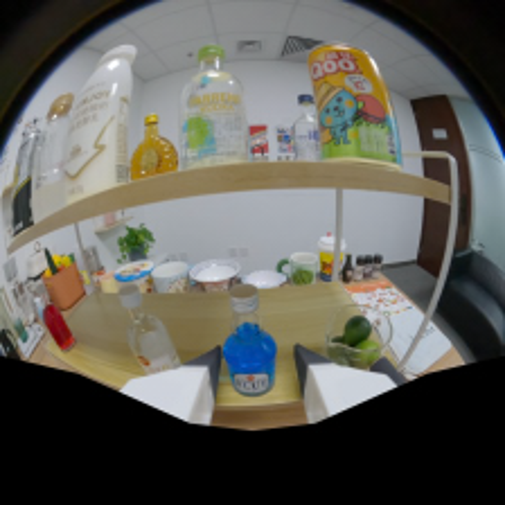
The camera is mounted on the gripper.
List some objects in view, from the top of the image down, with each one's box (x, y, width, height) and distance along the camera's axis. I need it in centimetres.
1. clear glass bottle: [180, 45, 68, 124]; 7.7 cm
2. clear glass bottle: [293, 95, 27, 65]; 16.9 cm
3. amber glass bottle: [131, 115, 47, 65]; 18.0 cm
4. green plant: [117, 223, 39, 41]; 123.4 cm
5. white bowl: [189, 259, 52, 32]; 55.4 cm
6. white bowl: [241, 271, 45, 18]; 59.5 cm
7. blue liquid bottle: [223, 284, 54, 113]; 12.3 cm
8. clear glass bottle: [119, 284, 61, 90]; 12.7 cm
9. glass bowl: [325, 304, 72, 66]; 12.5 cm
10. green lime: [345, 316, 27, 31]; 14.1 cm
11. green lime: [352, 340, 29, 27]; 11.4 cm

